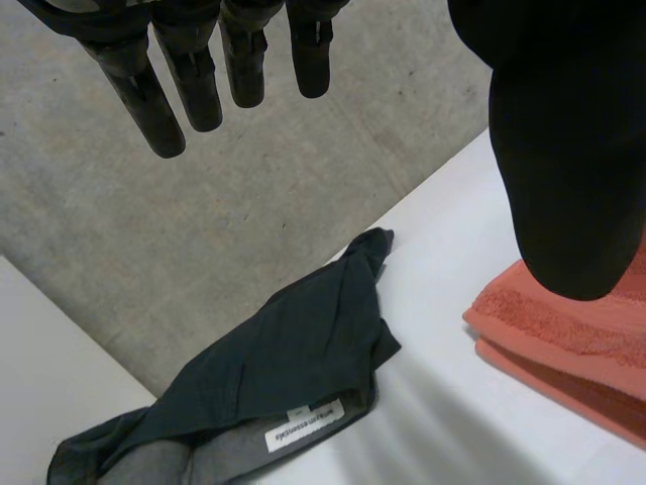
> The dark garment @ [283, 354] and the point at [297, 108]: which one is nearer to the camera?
The dark garment @ [283, 354].
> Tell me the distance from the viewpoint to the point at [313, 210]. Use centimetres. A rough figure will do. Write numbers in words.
Seventy centimetres.
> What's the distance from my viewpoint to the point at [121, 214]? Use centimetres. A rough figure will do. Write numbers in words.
Sixty-three centimetres.
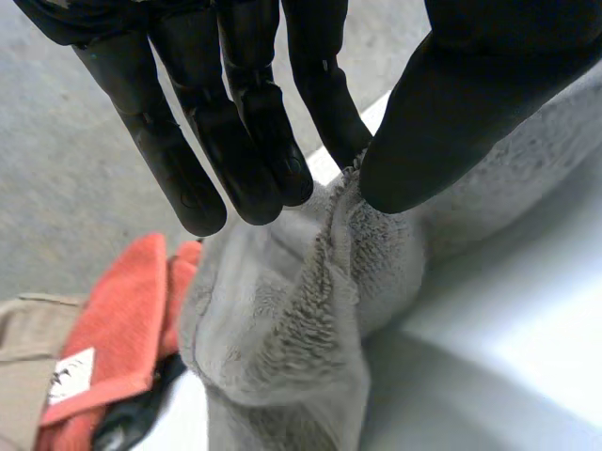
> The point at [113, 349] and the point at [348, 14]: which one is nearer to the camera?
The point at [113, 349].
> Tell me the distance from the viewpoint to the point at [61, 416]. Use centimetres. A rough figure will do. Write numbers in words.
Twenty-six centimetres.
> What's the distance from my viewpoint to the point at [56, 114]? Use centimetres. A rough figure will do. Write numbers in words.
Fifty-six centimetres.
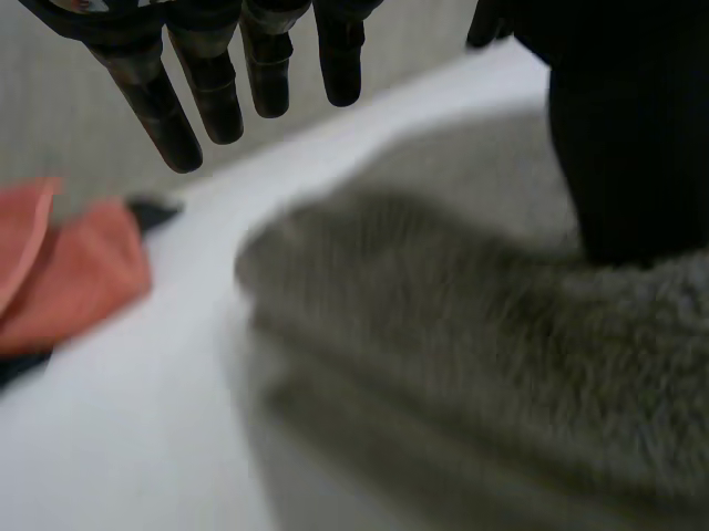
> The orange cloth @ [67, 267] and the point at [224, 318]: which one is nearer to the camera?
The point at [224, 318].
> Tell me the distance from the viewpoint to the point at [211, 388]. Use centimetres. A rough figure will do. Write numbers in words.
Twenty-one centimetres.
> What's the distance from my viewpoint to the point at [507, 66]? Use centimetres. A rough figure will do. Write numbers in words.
Fifty-four centimetres.
